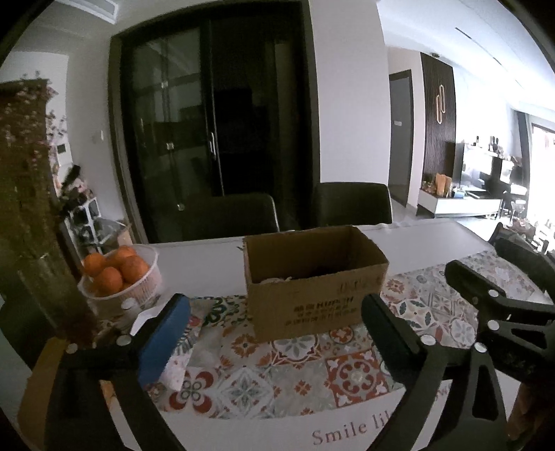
(1) I'd like to know the distance between the open cardboard box at pixel (x=313, y=281) and the patterned tablecloth at pixel (x=298, y=375).
Solution: about 16.6 centimeters
(2) Camera-to-spot at (x=384, y=391) range?
Solution: about 23.5 centimeters
(3) How far off is the spot at (x=367, y=135) from whoever took this picture?
Solution: about 141.0 centimeters
(4) distance from the spot at (x=373, y=369) to the spot at (x=338, y=210)?
Solution: about 71.9 centimeters
(5) Which one is more distant from the lens: the patterned tablecloth at pixel (x=298, y=375) or the spot at (x=338, y=210)?
Solution: the spot at (x=338, y=210)
(6) When you look at this photo, can you tell me which of the two, the spot at (x=373, y=369) or the spot at (x=293, y=102), is positioned farther away from the camera that took it?
Solution: the spot at (x=293, y=102)
(7) Say the depth of the open cardboard box at pixel (x=313, y=281).
Solution: about 30.1 centimeters
